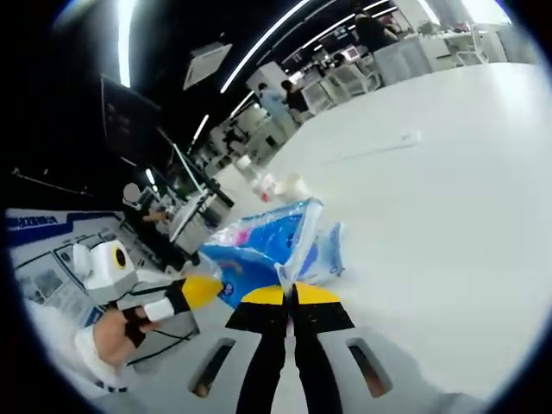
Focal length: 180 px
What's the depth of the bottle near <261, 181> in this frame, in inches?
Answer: 15.8 inches
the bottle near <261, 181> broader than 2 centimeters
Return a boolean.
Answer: true
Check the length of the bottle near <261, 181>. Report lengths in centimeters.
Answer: 11.2 centimeters
